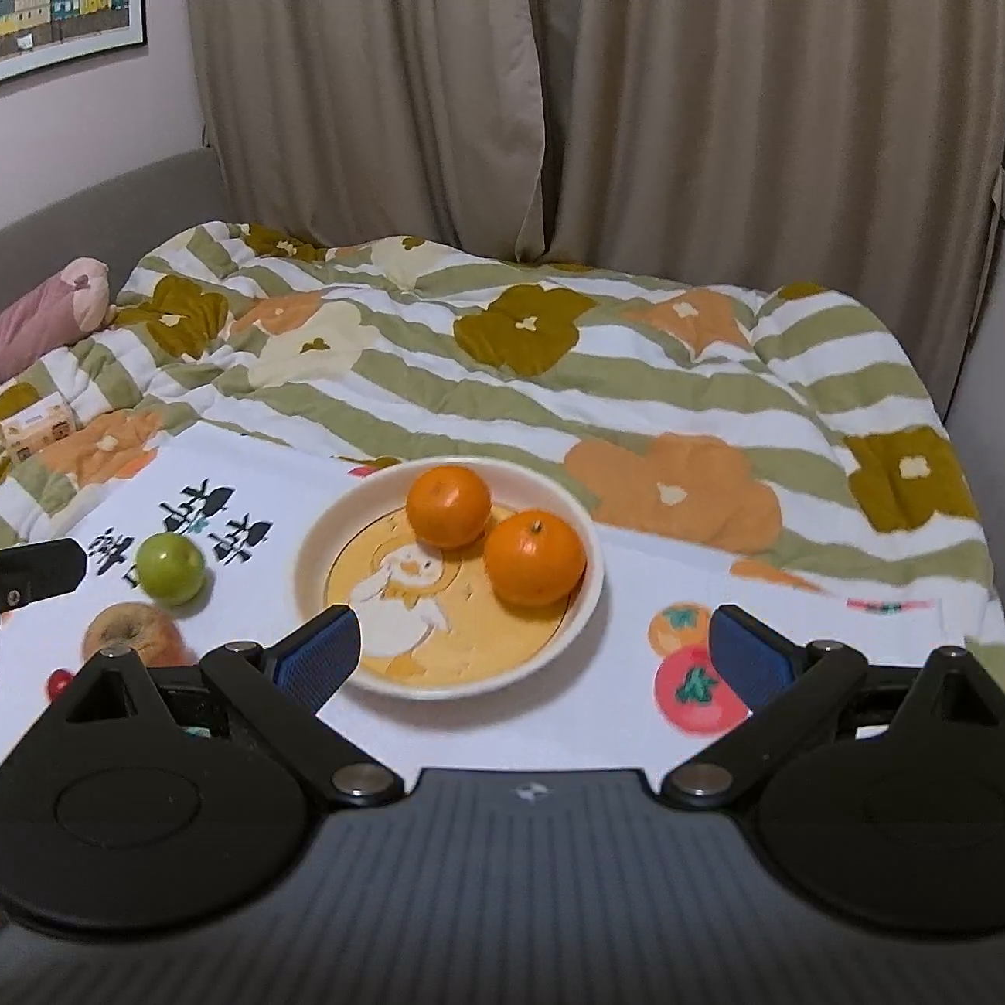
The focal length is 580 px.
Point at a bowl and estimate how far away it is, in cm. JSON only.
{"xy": [437, 633], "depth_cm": 34.0}
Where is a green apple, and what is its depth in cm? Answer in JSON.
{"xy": [171, 570], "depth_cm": 33.5}
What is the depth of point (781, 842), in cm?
4.4
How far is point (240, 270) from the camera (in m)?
1.257
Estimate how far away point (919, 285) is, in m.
1.063
